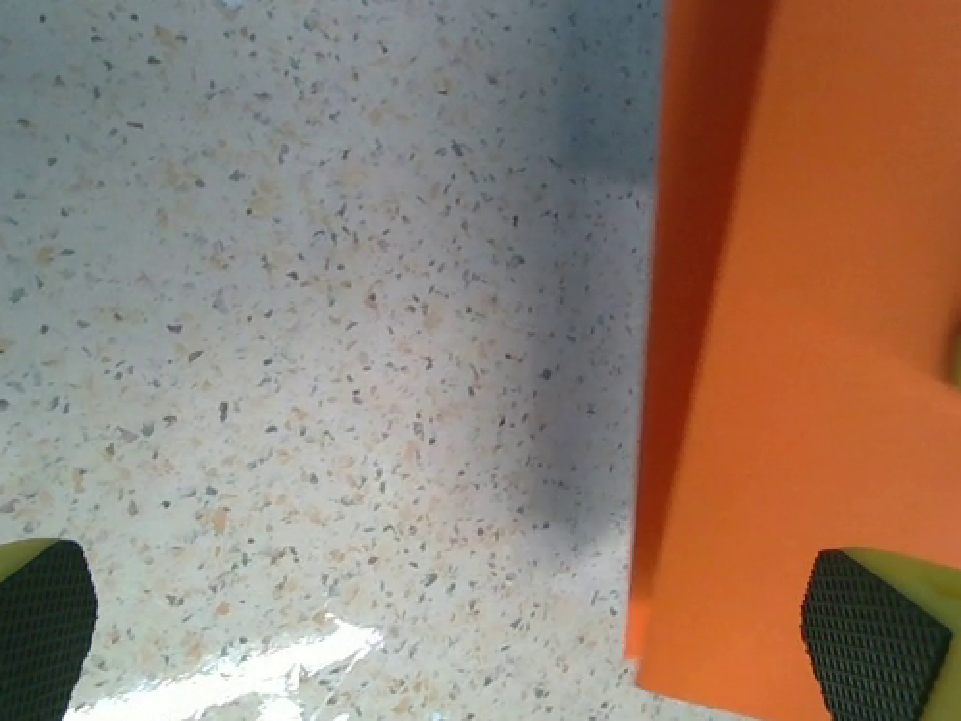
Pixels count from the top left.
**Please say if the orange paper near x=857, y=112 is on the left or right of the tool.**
right

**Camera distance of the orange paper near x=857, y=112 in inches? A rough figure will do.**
6 inches

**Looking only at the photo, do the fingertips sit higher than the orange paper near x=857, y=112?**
no

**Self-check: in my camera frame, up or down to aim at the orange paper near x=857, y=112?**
up

